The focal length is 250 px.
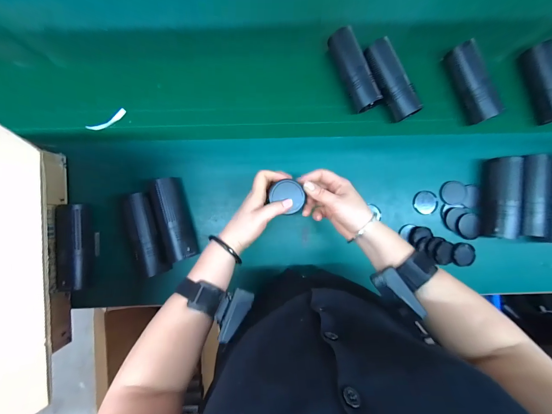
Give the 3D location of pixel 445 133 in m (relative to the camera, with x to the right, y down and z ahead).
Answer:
(0.382, -0.165, 0.564)

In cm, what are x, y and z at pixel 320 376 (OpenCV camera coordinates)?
(3.1, 11.8, 17.4)

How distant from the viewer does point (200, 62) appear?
0.66 meters

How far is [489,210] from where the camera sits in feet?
1.72

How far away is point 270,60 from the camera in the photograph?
67.1 cm

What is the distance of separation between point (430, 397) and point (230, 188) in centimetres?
45.9

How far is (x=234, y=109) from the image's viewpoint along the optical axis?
699mm

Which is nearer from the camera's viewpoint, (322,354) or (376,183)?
(322,354)

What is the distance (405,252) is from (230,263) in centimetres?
23.7

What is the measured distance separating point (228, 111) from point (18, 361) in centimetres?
64.7

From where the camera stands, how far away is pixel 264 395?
0.17m

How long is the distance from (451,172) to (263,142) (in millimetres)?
413

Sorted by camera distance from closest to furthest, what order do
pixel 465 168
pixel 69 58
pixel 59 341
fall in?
1. pixel 59 341
2. pixel 465 168
3. pixel 69 58

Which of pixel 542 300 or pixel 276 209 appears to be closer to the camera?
pixel 276 209

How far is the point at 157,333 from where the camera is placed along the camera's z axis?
28.9cm

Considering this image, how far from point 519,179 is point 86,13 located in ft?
5.91

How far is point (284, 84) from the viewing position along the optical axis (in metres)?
0.68

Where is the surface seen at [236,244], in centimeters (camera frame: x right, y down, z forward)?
(-5.5, 5.3, 35.4)

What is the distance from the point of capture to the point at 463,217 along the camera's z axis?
52.9cm

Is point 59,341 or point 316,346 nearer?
point 316,346

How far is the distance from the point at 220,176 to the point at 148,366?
363mm

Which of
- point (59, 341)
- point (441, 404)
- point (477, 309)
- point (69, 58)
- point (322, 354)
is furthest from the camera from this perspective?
point (69, 58)

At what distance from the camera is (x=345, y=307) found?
29.0 centimetres
